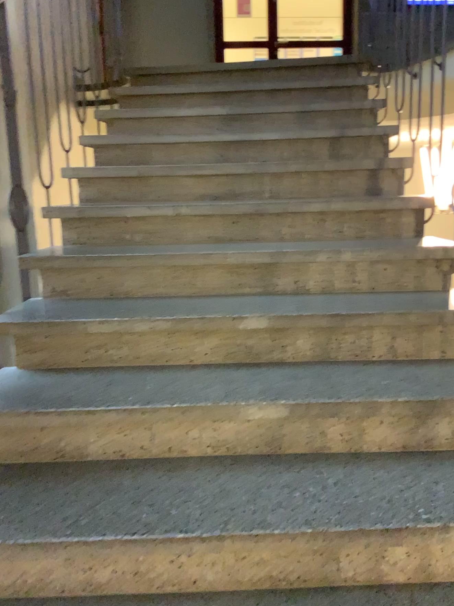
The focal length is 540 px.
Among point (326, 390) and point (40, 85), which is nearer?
point (326, 390)

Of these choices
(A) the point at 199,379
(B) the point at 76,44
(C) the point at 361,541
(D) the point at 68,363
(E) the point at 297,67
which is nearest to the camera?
(C) the point at 361,541

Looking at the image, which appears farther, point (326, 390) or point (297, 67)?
point (297, 67)

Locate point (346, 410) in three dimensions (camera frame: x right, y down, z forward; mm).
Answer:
(321, 288, 1467)

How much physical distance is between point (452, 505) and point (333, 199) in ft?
4.88

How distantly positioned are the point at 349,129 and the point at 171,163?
3.10ft

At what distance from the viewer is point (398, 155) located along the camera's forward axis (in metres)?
2.57

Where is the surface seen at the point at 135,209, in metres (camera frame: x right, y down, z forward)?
(-0.40, -0.41, 2.38)

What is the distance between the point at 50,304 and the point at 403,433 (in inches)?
47.5

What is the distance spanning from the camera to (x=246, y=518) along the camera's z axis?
1.23m

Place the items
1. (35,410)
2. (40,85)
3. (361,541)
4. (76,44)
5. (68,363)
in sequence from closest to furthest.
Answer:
(361,541) → (35,410) → (68,363) → (76,44) → (40,85)

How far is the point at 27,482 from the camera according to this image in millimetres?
1395

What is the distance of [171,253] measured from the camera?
2044 millimetres

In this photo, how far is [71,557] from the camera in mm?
1235

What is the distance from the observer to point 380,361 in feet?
5.75

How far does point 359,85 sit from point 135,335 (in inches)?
91.6

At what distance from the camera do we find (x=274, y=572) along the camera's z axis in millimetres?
1247

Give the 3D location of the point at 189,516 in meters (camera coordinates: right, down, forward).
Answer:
(-0.08, 0.48, 1.24)

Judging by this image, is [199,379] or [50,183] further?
[50,183]

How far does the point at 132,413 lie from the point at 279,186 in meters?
1.39

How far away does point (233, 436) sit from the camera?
1503 millimetres

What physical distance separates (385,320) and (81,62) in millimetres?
2085

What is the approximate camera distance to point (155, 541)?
3.94 ft
